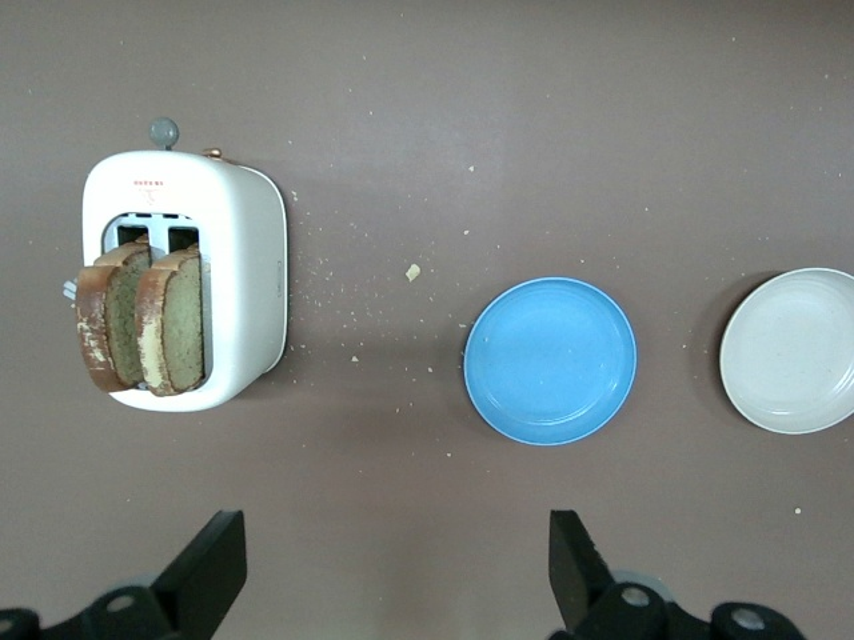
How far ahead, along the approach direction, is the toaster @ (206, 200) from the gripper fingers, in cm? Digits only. 26.8
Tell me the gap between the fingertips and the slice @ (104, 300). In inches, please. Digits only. 12.2
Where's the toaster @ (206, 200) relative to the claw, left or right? left
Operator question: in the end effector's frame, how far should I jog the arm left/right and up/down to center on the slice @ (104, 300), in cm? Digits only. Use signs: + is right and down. -22.3, -6.2
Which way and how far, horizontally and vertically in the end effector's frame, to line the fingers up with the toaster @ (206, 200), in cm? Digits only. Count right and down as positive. -17.4, -14.2
